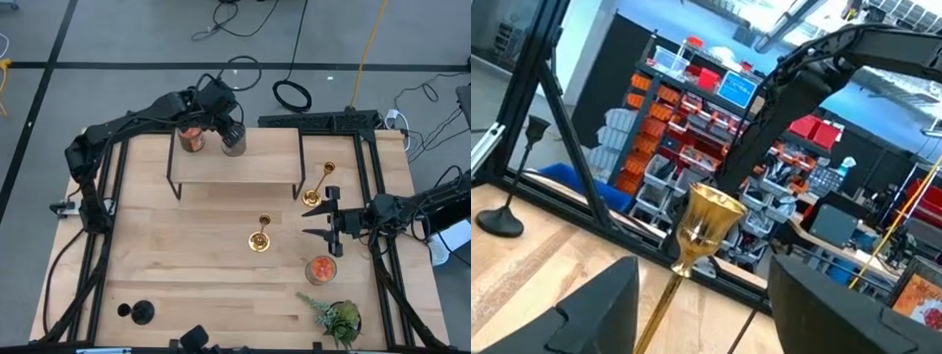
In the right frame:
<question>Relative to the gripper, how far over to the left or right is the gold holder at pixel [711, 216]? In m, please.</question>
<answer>Around 0.013m to the right.</answer>
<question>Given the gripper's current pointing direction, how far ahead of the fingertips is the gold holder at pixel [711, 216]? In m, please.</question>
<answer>0.090m from the fingertips.</answer>
